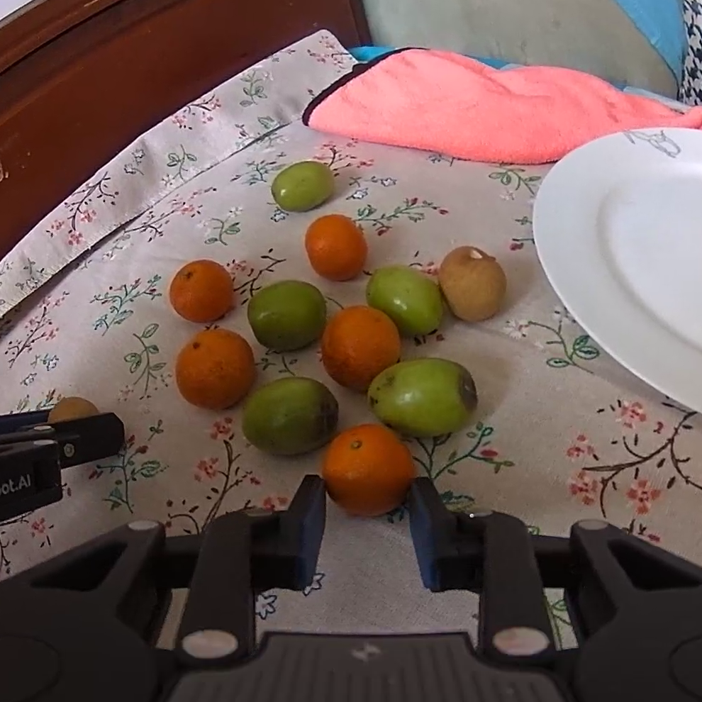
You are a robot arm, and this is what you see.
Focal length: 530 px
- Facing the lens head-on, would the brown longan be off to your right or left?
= left
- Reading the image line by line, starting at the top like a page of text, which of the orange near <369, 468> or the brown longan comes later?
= the orange
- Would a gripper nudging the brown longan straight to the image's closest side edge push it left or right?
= right
